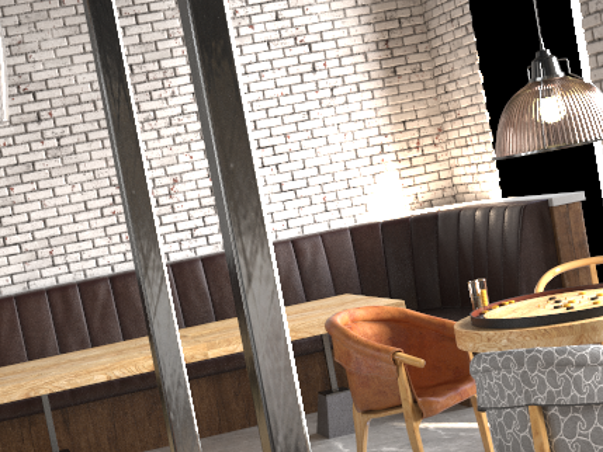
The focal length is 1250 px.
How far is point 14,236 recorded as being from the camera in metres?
8.68

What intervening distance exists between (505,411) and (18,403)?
4394 mm

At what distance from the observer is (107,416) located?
310 inches

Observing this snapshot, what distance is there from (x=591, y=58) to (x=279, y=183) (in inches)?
118

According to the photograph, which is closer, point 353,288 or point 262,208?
point 262,208

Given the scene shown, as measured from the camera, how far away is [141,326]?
8.39 metres

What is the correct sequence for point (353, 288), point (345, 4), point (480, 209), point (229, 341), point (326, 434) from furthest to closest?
point (345, 4) > point (353, 288) > point (480, 209) > point (326, 434) > point (229, 341)

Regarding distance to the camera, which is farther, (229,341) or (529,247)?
(529,247)

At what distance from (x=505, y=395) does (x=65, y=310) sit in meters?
4.84

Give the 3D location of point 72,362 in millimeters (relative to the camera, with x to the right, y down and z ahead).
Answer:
(-1309, 783, 7024)

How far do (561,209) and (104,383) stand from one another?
9.88ft

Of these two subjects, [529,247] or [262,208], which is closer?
[262,208]

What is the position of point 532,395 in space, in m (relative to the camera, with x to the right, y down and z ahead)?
(0.71, 0.53, 3.92)

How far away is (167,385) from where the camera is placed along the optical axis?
173 centimetres

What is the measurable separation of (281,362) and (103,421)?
6.89 meters

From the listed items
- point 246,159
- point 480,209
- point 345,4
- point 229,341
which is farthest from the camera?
point 345,4

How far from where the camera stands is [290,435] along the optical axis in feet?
3.87

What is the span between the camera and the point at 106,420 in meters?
7.87

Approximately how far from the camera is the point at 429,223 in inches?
343

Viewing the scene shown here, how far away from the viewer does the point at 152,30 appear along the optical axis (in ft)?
29.6

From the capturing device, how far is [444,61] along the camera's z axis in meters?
9.38

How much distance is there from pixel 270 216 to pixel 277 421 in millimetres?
8063

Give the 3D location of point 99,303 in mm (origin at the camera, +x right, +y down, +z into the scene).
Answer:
(-1370, 527, 8356)
